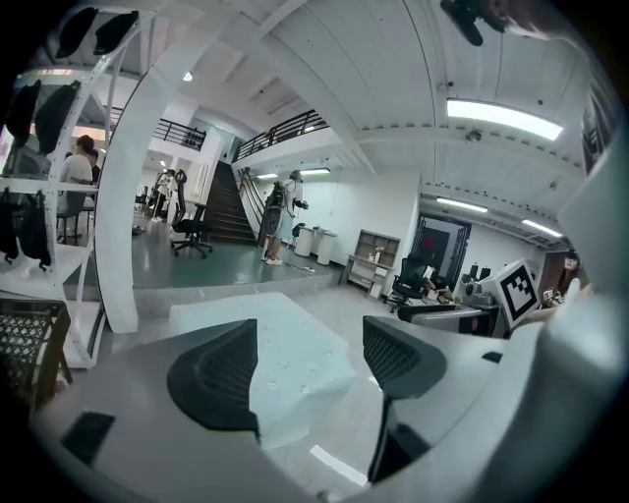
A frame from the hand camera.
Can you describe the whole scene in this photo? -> A wide fisheye view looks past a gripper's two dark, ridged fingers into a bright, white-walled indoor space. Office chairs, a staircase, and assorted equipment stand in the background, with white metal shelving on the left. A panel with a black-and-white square marker is on the right.
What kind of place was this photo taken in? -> It was taken indoors, in a large workshop- or office-like space with a high white ceiling.
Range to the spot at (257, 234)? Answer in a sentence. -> The estimated depth of the spot at (257, 234) from the camera is 3.69 metres.
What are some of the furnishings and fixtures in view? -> Office chairs, shelving, a staircase, railings, ceiling lights
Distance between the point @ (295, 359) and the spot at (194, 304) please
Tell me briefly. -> Straight-line distance, the point @ (295, 359) to the spot at (194, 304): 0.42 metres.
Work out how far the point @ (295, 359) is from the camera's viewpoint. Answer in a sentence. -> The distance from the camera to the point @ (295, 359) comes out to 0.37 metres.
